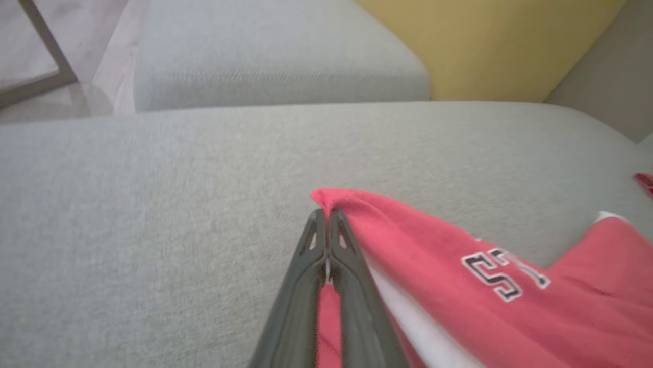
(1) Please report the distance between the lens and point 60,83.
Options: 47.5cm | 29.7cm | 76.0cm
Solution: 76.0cm
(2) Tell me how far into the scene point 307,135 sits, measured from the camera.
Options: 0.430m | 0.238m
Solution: 0.238m
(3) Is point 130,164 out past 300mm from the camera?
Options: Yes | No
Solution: No
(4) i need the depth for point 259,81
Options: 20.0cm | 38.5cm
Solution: 38.5cm
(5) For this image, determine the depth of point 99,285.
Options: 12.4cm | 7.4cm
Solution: 12.4cm
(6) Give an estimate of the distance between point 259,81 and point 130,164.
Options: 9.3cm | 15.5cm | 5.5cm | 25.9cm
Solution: 25.9cm
